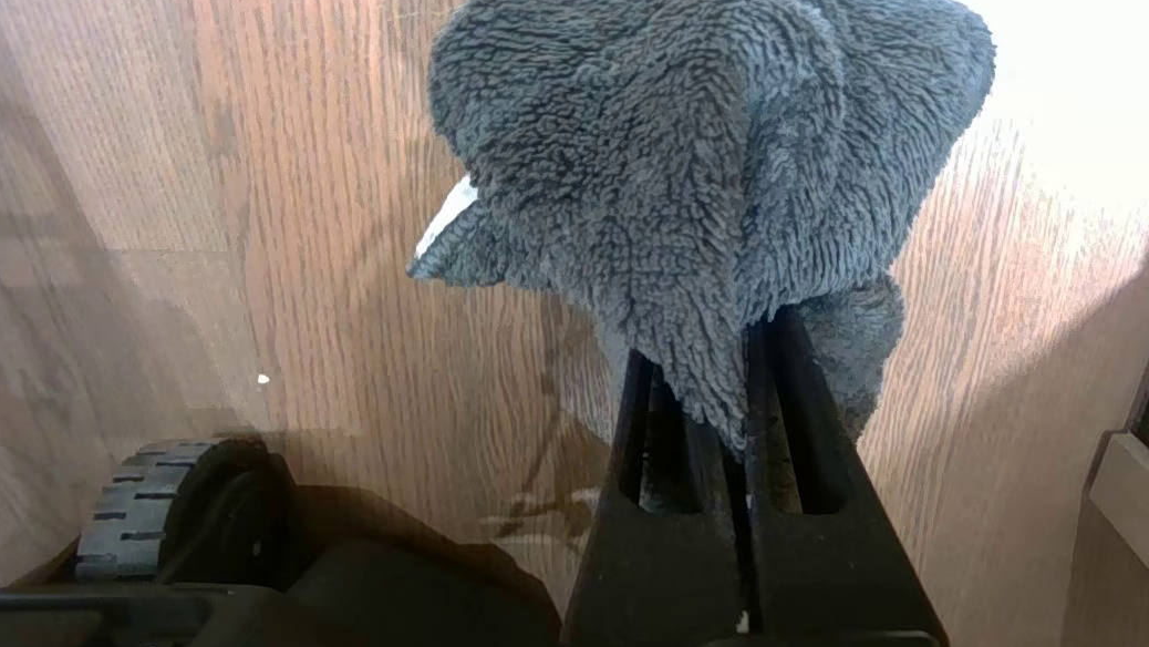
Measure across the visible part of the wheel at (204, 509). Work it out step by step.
Physical size ≈ 13.3 cm
Edges: (94, 508), (288, 511)
Size in the image = √((288 - 94)² + (511 - 508)²) = 194 px
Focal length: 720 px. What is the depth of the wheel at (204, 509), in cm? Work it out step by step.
Distance = focal length · physical size / size in the image = 720 · 13.3 / 194 = 49.4 cm
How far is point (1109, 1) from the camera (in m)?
0.440
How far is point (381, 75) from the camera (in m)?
0.435
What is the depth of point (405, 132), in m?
0.450
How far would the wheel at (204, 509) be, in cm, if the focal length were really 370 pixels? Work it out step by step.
Distance = focal length · physical size / size in the image = 370 · 13.3 / 194 = 25.4 cm
